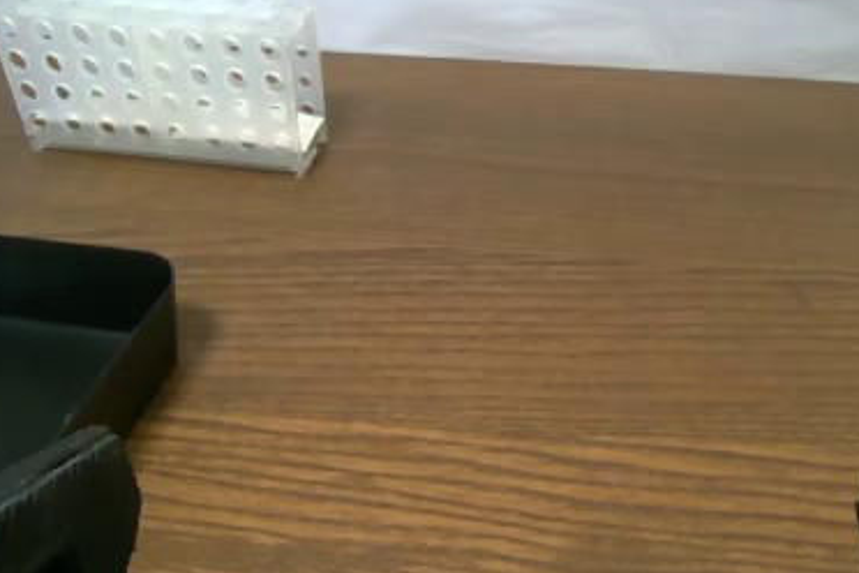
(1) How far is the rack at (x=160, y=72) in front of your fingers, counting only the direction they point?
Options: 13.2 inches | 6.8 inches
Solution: 13.2 inches
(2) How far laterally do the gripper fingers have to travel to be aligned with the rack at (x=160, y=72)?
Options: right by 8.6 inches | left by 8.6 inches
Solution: left by 8.6 inches
